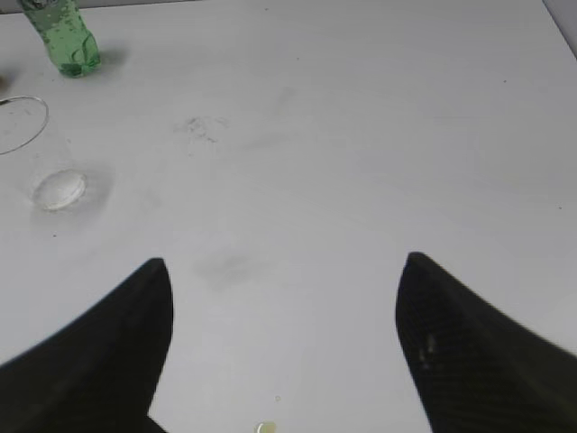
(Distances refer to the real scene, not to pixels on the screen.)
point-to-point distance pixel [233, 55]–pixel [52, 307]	36 centimeters.
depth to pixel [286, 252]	38 centimeters.
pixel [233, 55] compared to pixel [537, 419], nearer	Pixel [537, 419].
